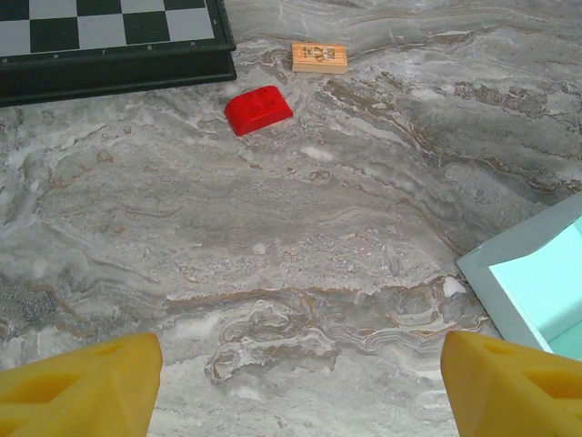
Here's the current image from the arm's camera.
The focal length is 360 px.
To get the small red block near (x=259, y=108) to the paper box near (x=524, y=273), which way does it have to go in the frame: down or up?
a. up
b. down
b
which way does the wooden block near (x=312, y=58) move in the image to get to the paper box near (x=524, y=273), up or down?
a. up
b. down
b
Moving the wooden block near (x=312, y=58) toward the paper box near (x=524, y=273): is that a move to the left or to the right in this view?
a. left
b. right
b
